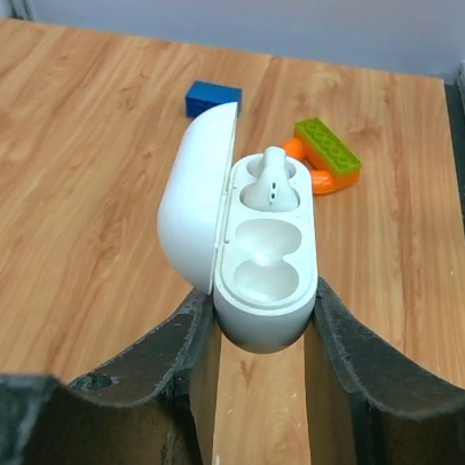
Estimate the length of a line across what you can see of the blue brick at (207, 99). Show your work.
True size ≈ 6.8 cm
Edge pixels: (186, 99), (241, 99)
Size in pixels = 241 − 186 = 55 px
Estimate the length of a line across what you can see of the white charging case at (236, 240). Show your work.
True size ≈ 6.4 cm
Edge pixels: (228, 103), (244, 349)
Size in pixels = √((244 − 228)² + (349 − 103)²) = 247 px
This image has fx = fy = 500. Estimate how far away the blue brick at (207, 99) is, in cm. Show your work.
Distance = focal length × true size / size in pixels = 500 × 6.8 / 55 = 61.8 cm
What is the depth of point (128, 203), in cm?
53.7
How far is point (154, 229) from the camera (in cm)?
51.5
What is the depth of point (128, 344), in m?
0.429
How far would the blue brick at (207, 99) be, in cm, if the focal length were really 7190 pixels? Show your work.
Distance = focal length × true size / size in pixels = 7190 × 6.8 / 55 = 888.9 cm
